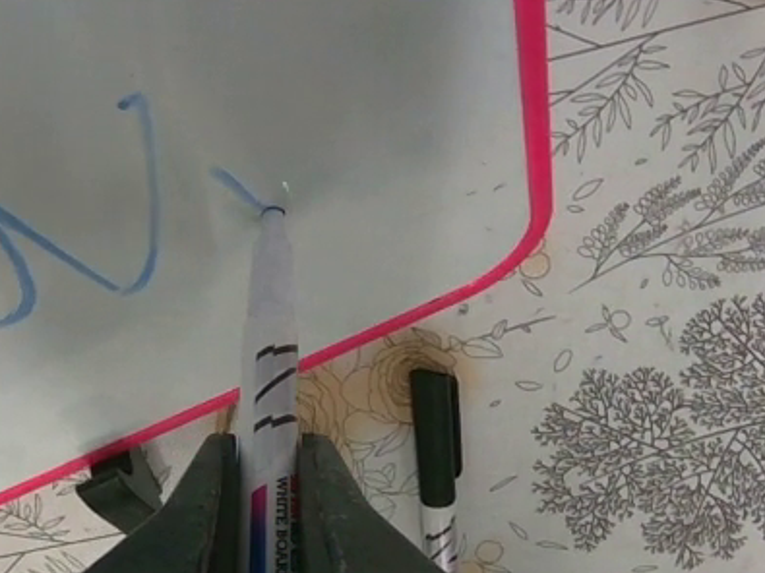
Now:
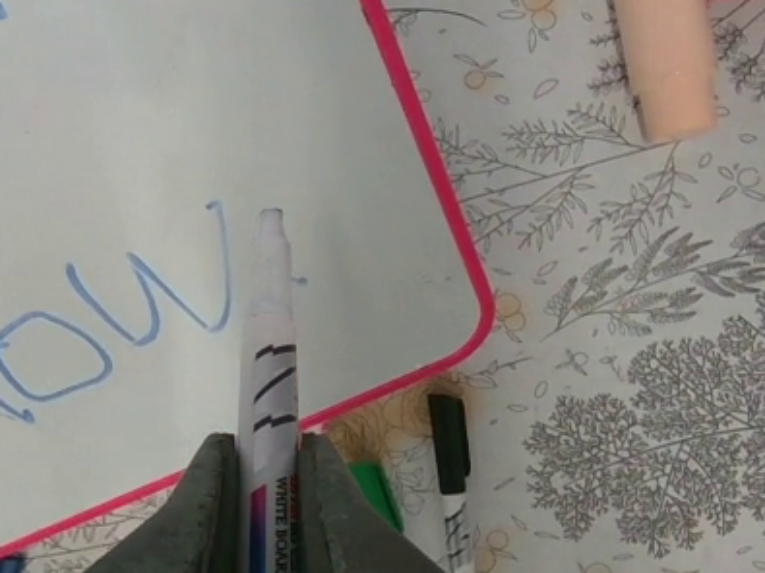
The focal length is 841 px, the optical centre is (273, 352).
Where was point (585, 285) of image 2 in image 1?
[639, 215]
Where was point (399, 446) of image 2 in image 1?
[365, 435]
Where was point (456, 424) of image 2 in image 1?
[444, 409]
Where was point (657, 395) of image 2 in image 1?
[715, 370]
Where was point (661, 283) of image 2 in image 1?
[742, 215]
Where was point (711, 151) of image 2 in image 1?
out of view
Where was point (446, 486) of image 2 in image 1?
[428, 491]
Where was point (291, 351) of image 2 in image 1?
moved
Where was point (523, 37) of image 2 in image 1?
out of view
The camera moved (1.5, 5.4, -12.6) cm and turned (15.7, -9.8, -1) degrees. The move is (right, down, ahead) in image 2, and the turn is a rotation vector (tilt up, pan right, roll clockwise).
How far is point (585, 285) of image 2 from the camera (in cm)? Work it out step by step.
Same point in image 1: (639, 215)
Lens distortion: small
Without the rotation = (639, 215) rotated by (-15.7, 9.8, 1) degrees = (824, 454)
Parallax in x = 824 - 585 = 239 px
Pixels from centre = 824 - 273 = 551 px
Depth = (focal length * move right - pixels from centre * move ahead) / parallax = (841 * 1.5 - 551 * (-12.6)) / 239 = (1261.5 - (-6942.6)) / 239 = 8204.1 / 239 = 34.3 cm
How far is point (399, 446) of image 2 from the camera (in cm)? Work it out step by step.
Same point in image 1: (365, 435)
Lens distortion: small
Without the rotation = (365, 435) rotated by (-15.7, 9.8, 1) degrees = (524, 692)
Parallax in y = 692 - 446 = 246 px
Pixels from centre = 692 - 352 = 340 px
Depth = (focal length * move down - pixels from centre * move ahead) / parallax = (841 * 5.4 - 340 * (-12.6)) / 246 = (4541.4 - (-4284)) / 246 = 8825.4 / 246 = 35.9 cm
